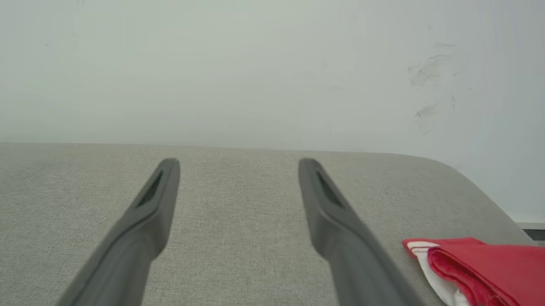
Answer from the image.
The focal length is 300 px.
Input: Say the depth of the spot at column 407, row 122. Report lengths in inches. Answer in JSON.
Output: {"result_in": 28.2}
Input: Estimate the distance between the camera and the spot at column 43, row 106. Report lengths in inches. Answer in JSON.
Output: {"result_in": 26.8}
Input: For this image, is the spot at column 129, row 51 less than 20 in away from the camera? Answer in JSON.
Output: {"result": false}
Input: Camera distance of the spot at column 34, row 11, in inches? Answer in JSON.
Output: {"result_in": 22.9}
